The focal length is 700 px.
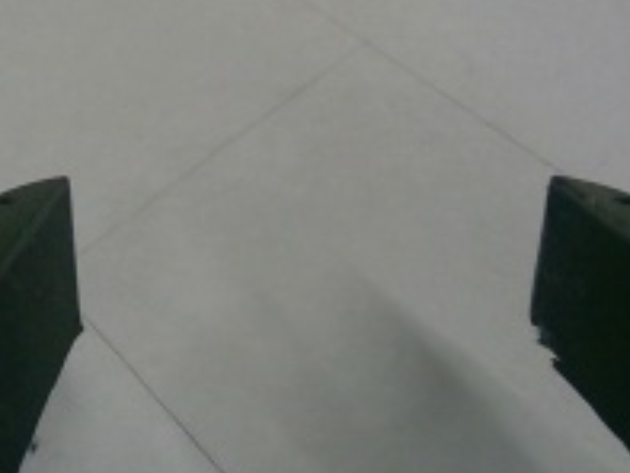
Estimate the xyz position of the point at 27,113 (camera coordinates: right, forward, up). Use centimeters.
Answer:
(-6.5, 14.9, 2.8)

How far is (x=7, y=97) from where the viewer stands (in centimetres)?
15.1

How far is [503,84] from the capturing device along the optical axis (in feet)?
0.547

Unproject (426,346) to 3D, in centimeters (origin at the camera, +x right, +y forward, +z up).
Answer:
(2.0, 13.1, -2.0)

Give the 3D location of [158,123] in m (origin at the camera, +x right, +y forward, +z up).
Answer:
(-0.035, 0.151, 0.025)

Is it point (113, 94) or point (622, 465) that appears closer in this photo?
point (622, 465)

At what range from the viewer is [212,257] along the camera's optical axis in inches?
5.33

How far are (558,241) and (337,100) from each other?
7.7 cm

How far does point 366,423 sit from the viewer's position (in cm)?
12.3

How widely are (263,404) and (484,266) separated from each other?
0.168 ft

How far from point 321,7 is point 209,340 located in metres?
0.093

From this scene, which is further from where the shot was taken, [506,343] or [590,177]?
[590,177]

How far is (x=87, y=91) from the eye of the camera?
154 mm

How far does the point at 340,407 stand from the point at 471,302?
33 mm

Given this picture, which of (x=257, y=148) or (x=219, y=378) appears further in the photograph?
(x=257, y=148)

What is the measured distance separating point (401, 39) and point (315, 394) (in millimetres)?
92

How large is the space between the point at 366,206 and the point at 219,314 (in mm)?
38

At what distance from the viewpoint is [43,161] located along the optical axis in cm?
14.3

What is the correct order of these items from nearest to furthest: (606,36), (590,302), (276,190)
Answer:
(590,302)
(276,190)
(606,36)

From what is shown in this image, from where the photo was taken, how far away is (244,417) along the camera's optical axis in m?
0.121

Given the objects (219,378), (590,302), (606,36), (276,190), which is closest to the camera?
(590,302)

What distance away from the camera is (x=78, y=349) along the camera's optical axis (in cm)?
12.3

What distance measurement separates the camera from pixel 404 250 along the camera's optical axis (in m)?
0.141
